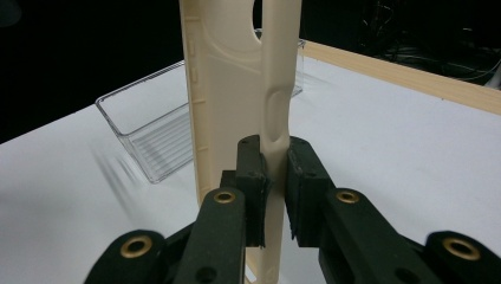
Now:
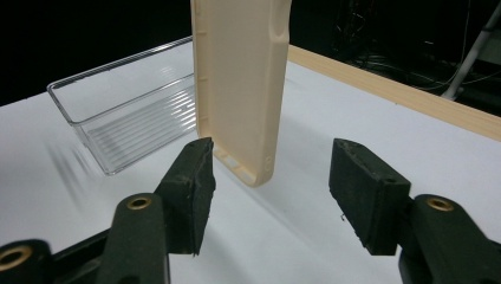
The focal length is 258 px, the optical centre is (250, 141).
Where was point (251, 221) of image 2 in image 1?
hidden
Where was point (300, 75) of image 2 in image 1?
[332, 74]
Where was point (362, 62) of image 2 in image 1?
[391, 55]
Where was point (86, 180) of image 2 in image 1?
[133, 188]
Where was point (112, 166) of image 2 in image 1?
[156, 174]
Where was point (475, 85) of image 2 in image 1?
out of view
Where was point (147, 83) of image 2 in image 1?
[181, 92]
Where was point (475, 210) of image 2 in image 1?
out of view
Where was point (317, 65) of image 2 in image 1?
[349, 63]
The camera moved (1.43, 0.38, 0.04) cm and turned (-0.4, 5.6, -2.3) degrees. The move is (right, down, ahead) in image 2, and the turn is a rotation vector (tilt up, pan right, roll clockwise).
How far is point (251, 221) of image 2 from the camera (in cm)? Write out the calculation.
Match in image 1: hidden, so can't triangulate
Depth by eye ≈ 22.8 cm
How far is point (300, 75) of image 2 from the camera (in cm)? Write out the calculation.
Match in image 1: (332, 74)
Lens distortion: small
With the camera's turn undone = (332, 74) rotated by (0.4, -5.6, 2.3) degrees = (308, 77)
Shift in x = 308 - 300 = 8 px, too small to triangulate
Depth by eye ≈ 41.8 cm
